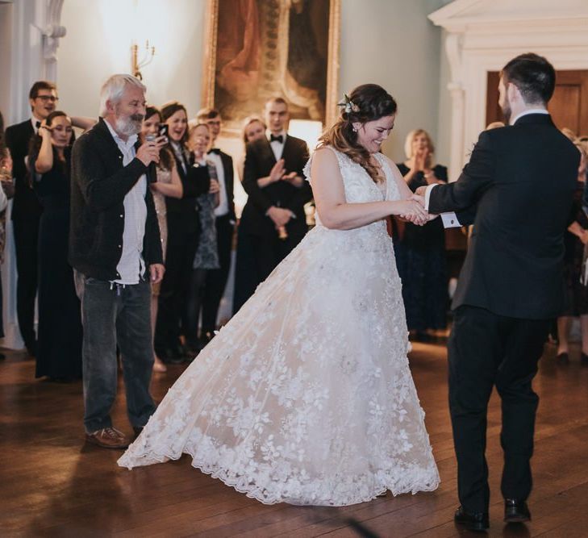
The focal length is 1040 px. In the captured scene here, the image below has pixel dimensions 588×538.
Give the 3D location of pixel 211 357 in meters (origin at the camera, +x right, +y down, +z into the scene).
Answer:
(-0.33, 0.36, 4.18)

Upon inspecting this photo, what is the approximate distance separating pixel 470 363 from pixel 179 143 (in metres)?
3.57

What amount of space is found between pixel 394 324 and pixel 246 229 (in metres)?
3.45

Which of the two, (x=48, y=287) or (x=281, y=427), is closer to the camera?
(x=281, y=427)

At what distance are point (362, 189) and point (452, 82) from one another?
20.0ft

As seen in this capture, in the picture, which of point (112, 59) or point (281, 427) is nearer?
point (281, 427)

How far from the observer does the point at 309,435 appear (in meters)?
3.88

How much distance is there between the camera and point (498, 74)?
953 cm

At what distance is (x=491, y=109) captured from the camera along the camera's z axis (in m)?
9.63

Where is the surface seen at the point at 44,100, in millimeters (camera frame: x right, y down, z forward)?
(-1590, -1076, 6613)

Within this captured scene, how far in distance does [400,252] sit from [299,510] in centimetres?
447

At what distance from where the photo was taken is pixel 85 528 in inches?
138

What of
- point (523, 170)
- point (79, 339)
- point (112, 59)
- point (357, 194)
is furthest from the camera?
point (112, 59)

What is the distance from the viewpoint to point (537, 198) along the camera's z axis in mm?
3365

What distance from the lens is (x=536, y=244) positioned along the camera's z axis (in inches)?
134

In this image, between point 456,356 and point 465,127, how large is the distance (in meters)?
6.53

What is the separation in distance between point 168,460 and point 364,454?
892 mm

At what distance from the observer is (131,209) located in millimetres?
4531

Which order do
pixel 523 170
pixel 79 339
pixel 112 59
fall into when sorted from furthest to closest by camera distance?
pixel 112 59 > pixel 79 339 > pixel 523 170

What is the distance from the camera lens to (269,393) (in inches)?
157

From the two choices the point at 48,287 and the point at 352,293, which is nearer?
the point at 352,293

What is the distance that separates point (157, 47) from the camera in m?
7.96

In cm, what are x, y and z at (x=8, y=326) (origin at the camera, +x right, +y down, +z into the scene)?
(-195, 39, 706)
